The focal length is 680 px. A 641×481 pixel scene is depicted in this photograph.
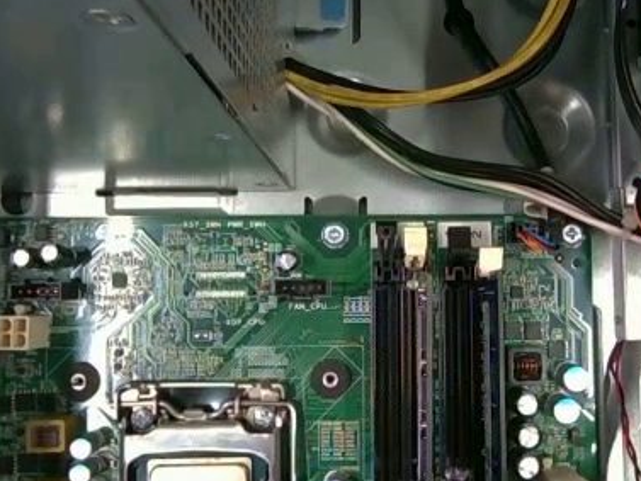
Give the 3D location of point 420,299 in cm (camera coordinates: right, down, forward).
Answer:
(3.0, 1.8, 19.8)

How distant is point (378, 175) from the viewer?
0.218 meters

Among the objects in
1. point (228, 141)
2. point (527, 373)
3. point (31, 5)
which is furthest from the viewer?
point (527, 373)

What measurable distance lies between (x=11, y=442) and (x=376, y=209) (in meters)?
0.132

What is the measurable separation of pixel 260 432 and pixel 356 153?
3.61 inches

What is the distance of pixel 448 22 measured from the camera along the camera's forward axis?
221 millimetres

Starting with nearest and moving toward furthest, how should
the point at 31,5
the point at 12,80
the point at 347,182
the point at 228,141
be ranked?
the point at 31,5 < the point at 12,80 < the point at 228,141 < the point at 347,182

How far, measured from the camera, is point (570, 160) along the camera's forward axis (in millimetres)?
215

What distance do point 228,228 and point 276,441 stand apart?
65 millimetres

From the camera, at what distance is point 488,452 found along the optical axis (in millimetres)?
185

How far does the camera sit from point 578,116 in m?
0.216

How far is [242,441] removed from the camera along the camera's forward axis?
0.200 meters

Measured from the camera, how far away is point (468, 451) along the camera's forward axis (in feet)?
0.624

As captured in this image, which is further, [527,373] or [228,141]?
[527,373]

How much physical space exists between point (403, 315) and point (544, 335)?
4.4cm

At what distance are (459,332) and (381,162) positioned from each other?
6.2 cm

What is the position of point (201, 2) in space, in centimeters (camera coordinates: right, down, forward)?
(-1.8, -3.6, 10.3)

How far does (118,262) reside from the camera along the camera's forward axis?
0.213 m

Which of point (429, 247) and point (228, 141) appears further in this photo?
point (429, 247)

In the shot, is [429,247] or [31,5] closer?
[31,5]

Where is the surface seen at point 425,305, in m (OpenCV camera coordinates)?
(0.031, 0.019, 0.197)

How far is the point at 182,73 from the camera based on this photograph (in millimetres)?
104

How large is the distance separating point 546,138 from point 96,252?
0.148 m
